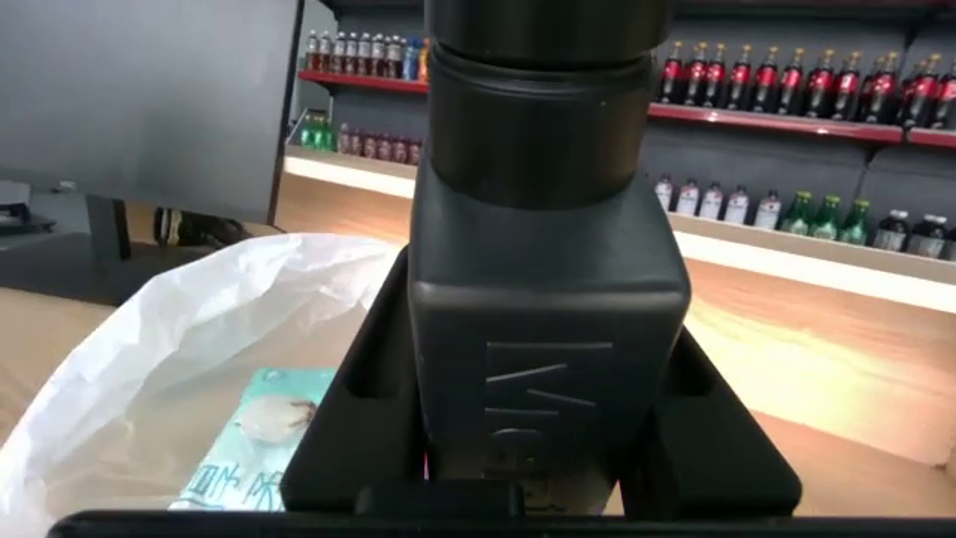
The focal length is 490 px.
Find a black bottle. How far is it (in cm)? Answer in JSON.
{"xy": [765, 91], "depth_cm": 164.3}
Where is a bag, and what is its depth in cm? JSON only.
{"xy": [260, 307], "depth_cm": 28.6}
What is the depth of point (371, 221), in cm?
59.3
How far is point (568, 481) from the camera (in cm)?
8.8
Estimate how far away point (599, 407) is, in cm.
7.3
